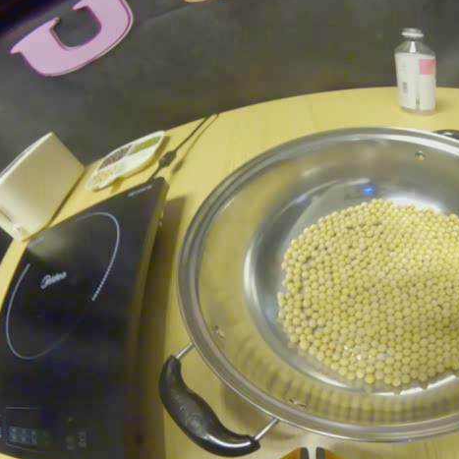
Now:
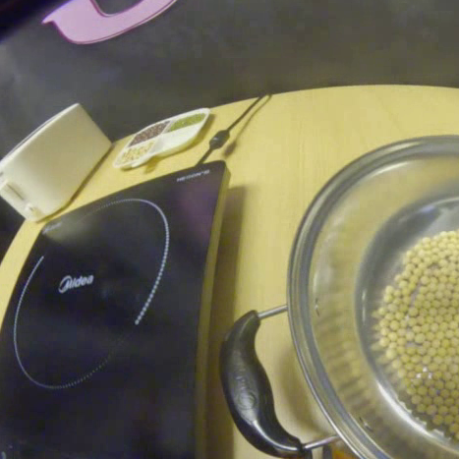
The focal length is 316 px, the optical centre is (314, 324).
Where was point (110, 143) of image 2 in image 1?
[83, 167]
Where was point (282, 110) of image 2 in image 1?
[224, 127]
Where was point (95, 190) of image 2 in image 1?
[70, 209]
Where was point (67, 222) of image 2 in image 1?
[45, 237]
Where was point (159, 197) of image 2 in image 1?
[118, 210]
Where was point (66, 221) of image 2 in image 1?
[45, 236]
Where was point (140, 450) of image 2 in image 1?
[89, 392]
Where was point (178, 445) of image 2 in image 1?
[114, 383]
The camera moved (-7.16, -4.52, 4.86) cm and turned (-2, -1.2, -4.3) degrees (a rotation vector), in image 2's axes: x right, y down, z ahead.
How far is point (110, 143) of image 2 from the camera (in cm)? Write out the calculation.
In image 1: (83, 167)
Lens distortion: too large to triangulate
Depth ≈ 42.4 cm
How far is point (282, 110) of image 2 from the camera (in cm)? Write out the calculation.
In image 1: (224, 127)
Lens distortion: too large to triangulate
Depth ≈ 38.6 cm
